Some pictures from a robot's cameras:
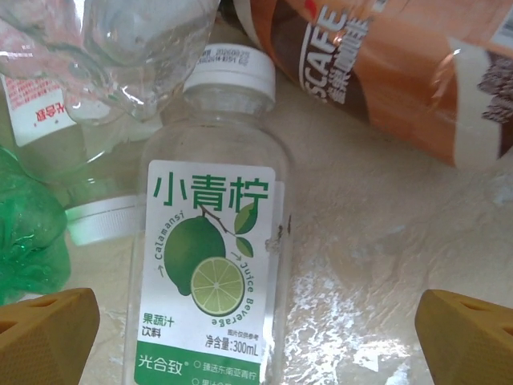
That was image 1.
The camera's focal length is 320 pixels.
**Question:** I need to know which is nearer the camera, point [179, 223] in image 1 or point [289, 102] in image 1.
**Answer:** Point [179, 223] in image 1

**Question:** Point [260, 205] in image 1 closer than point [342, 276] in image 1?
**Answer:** Yes

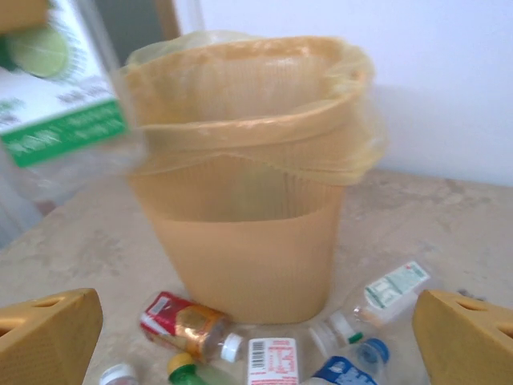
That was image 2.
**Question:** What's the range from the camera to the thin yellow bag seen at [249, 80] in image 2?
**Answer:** 432 mm

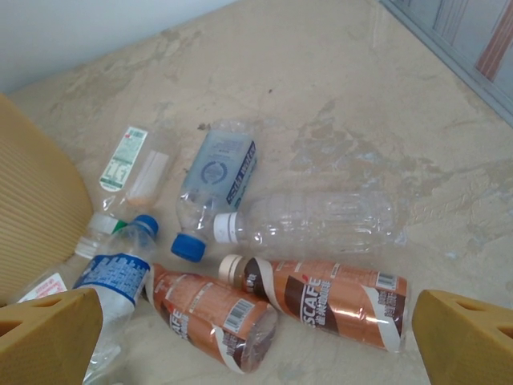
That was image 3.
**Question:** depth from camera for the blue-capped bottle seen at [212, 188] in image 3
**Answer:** 320 mm

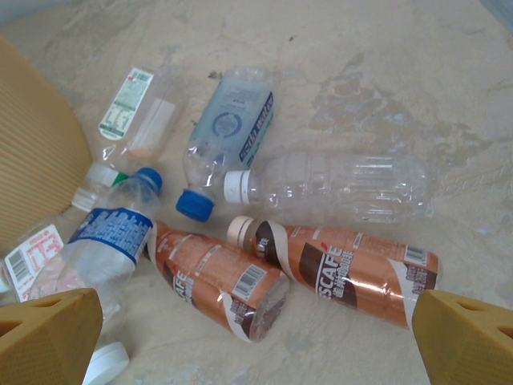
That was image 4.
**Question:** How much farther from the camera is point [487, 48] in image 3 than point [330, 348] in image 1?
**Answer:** 268 mm

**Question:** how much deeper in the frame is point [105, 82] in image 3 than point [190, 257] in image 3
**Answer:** 226 mm

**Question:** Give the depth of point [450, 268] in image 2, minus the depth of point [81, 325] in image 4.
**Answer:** 365 mm

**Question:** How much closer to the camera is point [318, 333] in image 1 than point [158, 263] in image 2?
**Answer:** 374 mm

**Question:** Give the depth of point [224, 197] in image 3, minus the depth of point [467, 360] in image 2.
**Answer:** 251 mm

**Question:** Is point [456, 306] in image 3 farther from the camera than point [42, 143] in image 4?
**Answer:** No

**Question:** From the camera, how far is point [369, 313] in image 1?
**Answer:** 149 mm

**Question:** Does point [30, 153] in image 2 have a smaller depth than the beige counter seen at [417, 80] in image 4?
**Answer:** Yes

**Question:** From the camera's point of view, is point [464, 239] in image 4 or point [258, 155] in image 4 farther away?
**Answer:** Point [258, 155] in image 4

